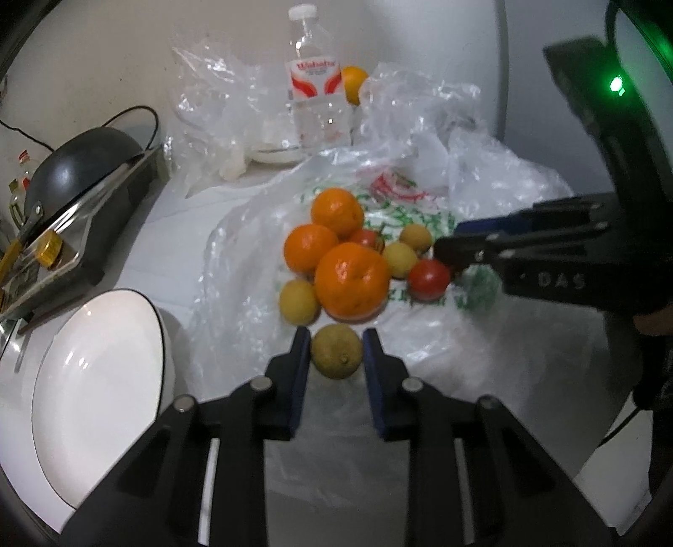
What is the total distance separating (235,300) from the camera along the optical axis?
0.145 meters

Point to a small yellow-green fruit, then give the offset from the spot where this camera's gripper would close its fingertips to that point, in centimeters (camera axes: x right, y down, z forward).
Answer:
[337,351], offset (0.1, -0.1, -2.6)

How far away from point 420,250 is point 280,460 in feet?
0.531

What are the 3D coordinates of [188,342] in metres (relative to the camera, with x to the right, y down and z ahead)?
(-0.101, 0.049, 0.153)

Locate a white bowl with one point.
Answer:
(97, 379)

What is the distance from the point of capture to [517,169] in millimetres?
213

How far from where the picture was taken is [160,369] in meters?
0.129

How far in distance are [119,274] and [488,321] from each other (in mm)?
362

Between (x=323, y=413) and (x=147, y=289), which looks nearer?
(x=323, y=413)

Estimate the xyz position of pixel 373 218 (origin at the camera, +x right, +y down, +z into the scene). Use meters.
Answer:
(0.035, -0.049, 0.229)

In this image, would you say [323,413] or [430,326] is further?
[430,326]

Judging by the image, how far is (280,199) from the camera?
21.0 centimetres

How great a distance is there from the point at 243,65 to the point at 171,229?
0.222 meters

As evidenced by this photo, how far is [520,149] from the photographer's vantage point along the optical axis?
0.437 m

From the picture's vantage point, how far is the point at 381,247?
17.7cm

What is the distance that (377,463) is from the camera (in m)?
0.094

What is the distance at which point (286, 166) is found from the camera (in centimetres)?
36.0

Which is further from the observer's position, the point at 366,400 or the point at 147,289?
the point at 147,289

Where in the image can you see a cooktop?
(90, 235)

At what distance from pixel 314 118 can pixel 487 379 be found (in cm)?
28.0
